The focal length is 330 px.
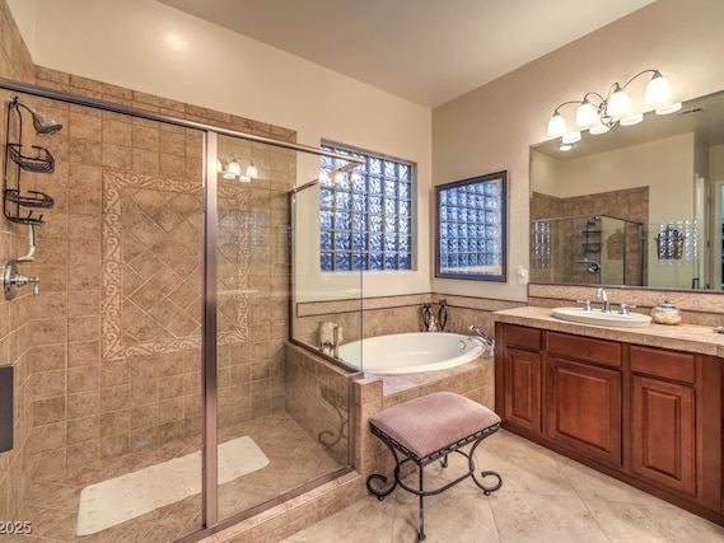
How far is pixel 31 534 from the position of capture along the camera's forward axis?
4.98ft

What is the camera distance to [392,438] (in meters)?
1.64

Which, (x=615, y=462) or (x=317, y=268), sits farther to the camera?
(x=317, y=268)

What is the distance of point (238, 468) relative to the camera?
186 centimetres

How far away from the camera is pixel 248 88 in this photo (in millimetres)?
2529

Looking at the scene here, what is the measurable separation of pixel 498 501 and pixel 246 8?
340 centimetres

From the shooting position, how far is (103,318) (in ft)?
6.74

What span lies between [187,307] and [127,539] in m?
1.27

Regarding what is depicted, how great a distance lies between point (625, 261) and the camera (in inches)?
88.6

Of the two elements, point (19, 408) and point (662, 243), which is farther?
point (662, 243)

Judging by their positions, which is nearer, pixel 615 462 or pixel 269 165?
pixel 615 462

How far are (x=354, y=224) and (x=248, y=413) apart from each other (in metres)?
1.82

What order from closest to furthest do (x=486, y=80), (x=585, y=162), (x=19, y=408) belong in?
(x=19, y=408) → (x=585, y=162) → (x=486, y=80)

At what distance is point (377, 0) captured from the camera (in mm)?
2107

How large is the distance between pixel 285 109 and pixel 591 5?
226 centimetres

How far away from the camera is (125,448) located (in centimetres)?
212

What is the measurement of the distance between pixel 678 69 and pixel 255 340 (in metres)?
3.38

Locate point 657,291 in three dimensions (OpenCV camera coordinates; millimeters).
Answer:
(1940, 134, 2107)

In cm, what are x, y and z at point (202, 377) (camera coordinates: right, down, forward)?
(-77, 52, 160)

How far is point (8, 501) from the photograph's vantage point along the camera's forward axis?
4.95 ft

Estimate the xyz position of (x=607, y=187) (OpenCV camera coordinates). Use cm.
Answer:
(180, -61, 235)

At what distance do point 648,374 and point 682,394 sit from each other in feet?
0.50

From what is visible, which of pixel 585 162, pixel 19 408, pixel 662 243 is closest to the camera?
pixel 19 408
